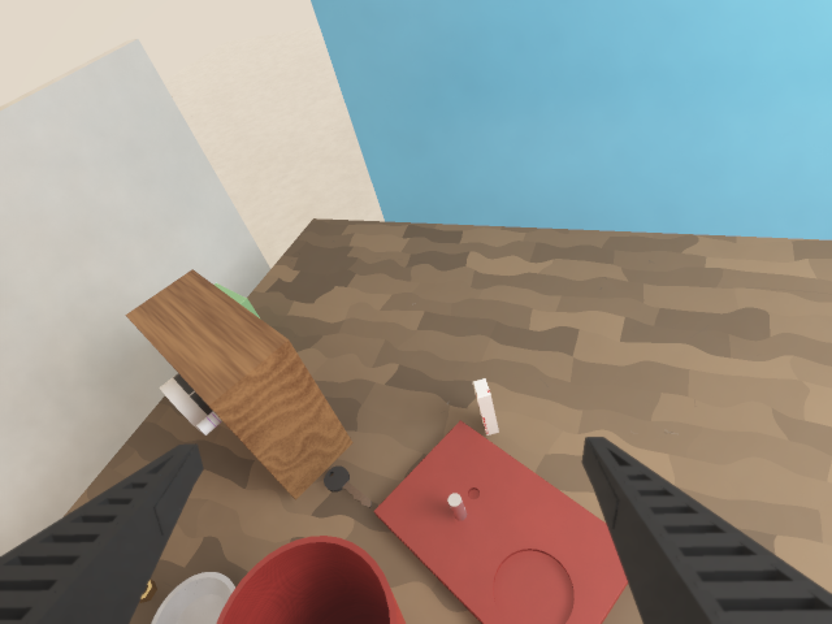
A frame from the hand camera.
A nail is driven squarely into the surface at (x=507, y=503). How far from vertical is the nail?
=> 0°
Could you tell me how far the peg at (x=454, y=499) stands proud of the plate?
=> 23 mm
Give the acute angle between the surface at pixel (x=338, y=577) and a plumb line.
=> 7°
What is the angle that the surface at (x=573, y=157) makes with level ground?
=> 90°
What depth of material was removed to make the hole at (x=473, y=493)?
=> 3 mm
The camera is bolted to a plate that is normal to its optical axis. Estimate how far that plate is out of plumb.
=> 43°
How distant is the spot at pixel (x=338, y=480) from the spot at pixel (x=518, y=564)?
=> 146 mm
